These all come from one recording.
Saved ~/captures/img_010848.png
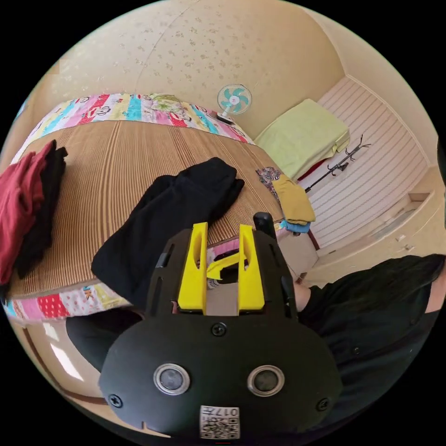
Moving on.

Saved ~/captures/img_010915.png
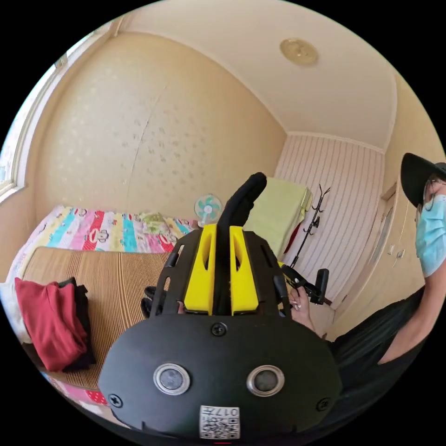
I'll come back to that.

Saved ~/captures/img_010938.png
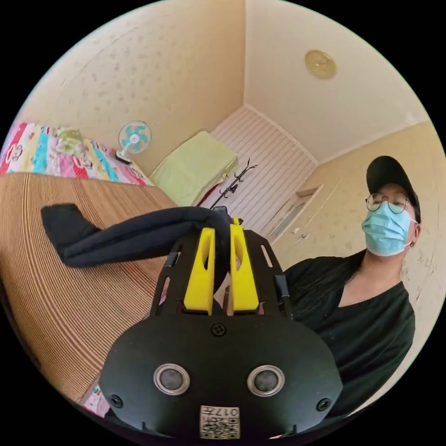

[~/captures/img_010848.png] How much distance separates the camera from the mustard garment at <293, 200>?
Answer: around 707mm
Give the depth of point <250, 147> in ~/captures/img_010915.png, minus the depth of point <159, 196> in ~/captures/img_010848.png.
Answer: 1511mm
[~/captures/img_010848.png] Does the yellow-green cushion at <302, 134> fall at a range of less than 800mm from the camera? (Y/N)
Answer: N
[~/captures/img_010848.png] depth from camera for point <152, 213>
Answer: around 328mm
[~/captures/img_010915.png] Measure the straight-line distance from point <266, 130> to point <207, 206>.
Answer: around 1769mm
